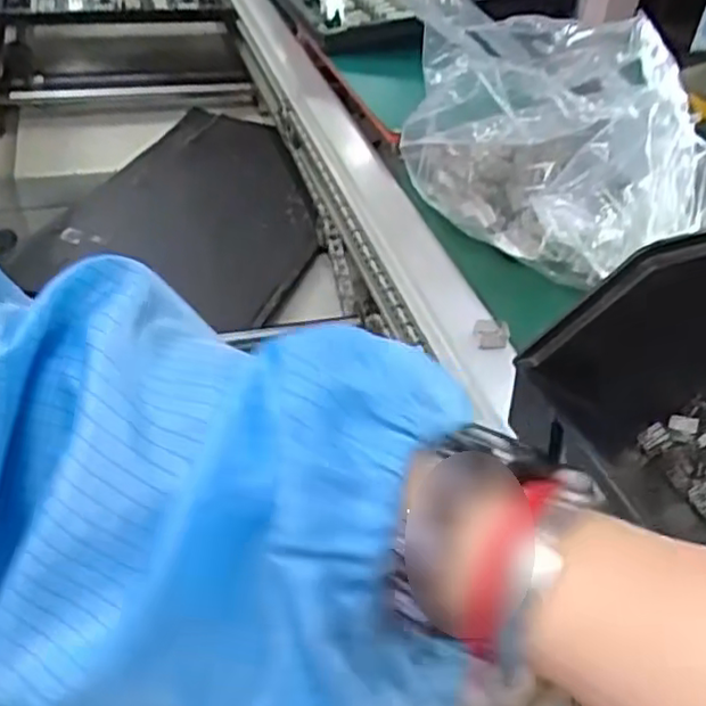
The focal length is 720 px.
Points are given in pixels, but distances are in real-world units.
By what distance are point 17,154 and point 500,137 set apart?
0.613 meters

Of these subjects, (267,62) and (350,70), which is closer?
(350,70)

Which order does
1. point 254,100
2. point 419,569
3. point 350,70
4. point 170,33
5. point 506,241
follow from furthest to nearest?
point 170,33
point 254,100
point 350,70
point 506,241
point 419,569

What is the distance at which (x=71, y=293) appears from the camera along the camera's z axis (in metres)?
0.232

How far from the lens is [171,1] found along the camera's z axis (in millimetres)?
1004

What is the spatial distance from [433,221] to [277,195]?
0.310 meters

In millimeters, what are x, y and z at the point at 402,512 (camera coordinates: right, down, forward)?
(11, 36, 162)

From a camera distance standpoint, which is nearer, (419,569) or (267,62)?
(419,569)

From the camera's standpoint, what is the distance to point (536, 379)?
1.087ft

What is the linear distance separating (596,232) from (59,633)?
1.222 ft

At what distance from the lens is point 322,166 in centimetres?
63.1

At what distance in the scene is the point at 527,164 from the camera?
1.709ft

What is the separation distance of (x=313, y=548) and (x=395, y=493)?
2.2cm

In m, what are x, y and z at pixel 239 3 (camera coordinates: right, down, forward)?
(-0.146, -0.446, 0.952)

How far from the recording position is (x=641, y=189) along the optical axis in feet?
1.358

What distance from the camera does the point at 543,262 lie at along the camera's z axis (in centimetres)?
50.9

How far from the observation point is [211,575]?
0.569 ft

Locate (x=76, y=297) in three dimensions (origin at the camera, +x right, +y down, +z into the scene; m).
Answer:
(-0.089, -0.018, 0.234)

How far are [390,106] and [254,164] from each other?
17.5 centimetres

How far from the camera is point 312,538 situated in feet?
0.516

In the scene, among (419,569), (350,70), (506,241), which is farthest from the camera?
(350,70)

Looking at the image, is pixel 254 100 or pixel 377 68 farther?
pixel 254 100
